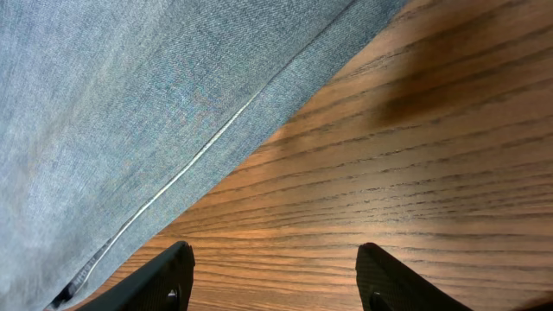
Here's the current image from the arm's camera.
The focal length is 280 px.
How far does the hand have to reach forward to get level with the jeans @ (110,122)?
9.6cm
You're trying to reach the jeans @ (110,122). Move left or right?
left
